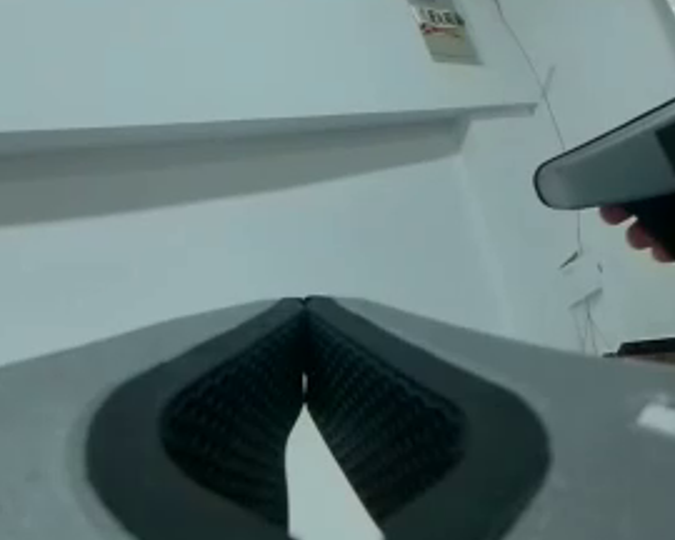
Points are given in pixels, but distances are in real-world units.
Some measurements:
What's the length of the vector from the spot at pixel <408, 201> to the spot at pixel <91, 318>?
About 98.7 cm
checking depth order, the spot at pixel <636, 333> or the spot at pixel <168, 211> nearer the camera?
The spot at pixel <168, 211>
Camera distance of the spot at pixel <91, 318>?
About 74.1 cm
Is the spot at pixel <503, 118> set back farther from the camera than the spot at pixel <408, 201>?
Yes
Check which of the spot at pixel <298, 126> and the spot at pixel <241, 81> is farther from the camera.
The spot at pixel <298, 126>
